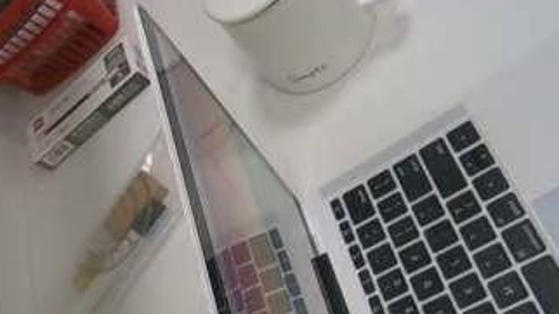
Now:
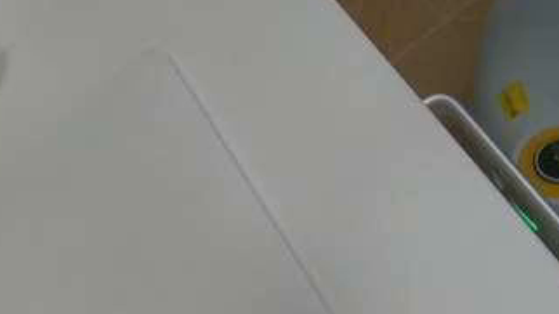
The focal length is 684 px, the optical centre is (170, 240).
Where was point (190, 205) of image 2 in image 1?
out of view
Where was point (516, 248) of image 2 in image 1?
out of view
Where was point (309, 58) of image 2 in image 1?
out of view
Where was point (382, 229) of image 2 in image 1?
out of view
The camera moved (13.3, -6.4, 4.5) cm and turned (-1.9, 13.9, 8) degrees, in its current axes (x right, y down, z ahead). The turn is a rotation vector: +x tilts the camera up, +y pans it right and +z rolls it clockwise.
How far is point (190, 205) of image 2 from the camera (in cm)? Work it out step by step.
Same point in image 1: out of view, so can't triangulate
Depth ≈ 34.2 cm
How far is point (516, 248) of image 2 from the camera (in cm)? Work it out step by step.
Same point in image 1: out of view, so can't triangulate
Depth ≈ 26.8 cm
